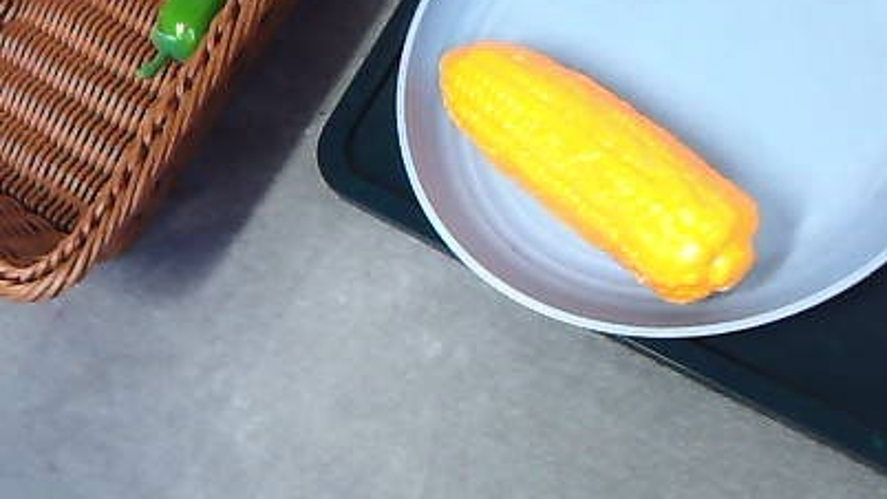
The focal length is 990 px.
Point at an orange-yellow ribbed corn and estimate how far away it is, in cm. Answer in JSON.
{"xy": [599, 162], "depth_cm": 33.1}
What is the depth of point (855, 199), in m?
0.337
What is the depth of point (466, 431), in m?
0.368
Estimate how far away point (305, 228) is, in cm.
41.6
